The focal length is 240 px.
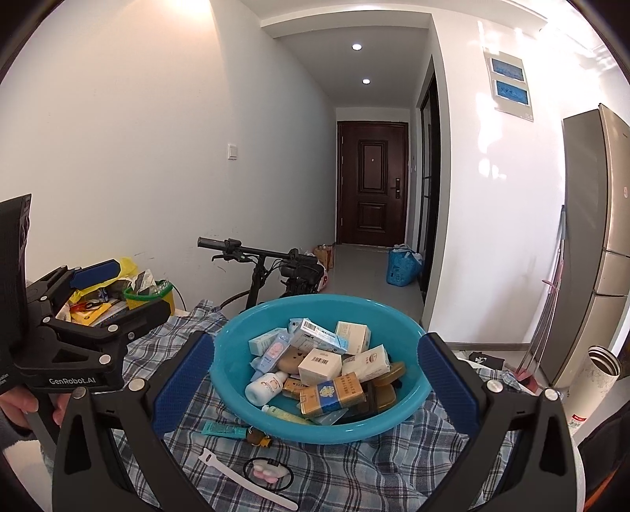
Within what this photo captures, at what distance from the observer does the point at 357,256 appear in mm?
3644

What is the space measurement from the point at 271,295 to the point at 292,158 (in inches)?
50.26

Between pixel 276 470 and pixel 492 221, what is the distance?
5.149 ft

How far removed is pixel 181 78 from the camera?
2.481 ft

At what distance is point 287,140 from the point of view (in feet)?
6.464

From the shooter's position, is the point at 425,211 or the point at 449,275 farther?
the point at 425,211

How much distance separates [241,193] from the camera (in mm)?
1460

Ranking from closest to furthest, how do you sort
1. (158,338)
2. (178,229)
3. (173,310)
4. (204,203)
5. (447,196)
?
(158,338) → (173,310) → (178,229) → (204,203) → (447,196)

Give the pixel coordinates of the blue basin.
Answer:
(236, 388)

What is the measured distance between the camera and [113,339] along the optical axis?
9.6 centimetres

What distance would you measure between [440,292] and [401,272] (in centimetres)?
116.4

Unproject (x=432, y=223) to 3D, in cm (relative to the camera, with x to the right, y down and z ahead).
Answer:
(121.7, -40.0, 224.2)

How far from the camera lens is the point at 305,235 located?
2.777m

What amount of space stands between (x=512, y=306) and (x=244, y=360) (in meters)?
1.753

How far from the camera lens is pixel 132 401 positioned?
0.052 m

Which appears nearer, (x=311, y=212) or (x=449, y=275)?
(x=449, y=275)

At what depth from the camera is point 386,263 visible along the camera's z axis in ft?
10.913

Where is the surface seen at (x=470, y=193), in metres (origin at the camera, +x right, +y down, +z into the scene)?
(0.926, -0.409, 1.173)
